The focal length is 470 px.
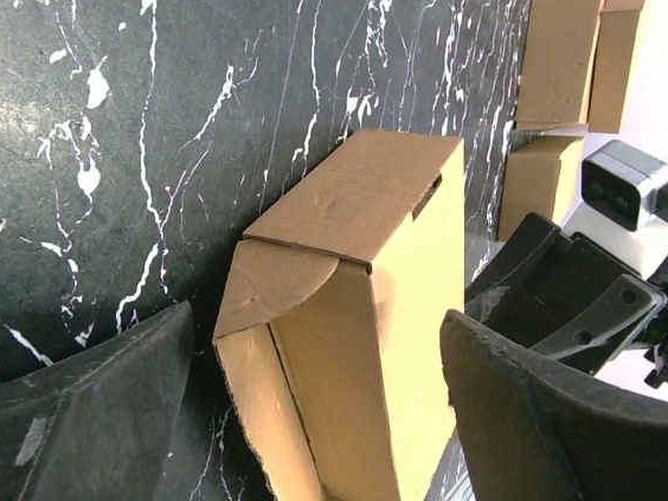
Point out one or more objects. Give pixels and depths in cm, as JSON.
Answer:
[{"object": "box", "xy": [364, 243], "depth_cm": 14.7}]

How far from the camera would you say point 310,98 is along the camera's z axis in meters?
0.187

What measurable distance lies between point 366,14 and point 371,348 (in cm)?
14.9

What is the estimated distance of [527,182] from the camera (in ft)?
1.596

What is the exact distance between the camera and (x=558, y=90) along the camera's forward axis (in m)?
0.464

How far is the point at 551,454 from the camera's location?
78 mm

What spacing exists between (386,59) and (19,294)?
195mm

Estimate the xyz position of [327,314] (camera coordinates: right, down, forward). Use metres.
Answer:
(-0.002, 0.022, 0.160)

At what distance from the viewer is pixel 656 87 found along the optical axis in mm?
660

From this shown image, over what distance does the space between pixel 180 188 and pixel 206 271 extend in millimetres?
30

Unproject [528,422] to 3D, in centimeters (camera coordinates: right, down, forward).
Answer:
(3.6, 3.2, 8.7)

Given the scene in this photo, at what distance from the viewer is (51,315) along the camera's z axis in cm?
11.3

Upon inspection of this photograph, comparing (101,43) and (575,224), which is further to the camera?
(575,224)

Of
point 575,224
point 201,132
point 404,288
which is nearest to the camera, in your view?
point 201,132

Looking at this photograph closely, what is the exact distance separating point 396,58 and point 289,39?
90 mm

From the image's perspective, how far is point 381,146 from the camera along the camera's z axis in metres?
0.199

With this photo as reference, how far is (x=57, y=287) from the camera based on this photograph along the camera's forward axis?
11.3cm

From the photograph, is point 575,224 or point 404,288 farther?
point 575,224
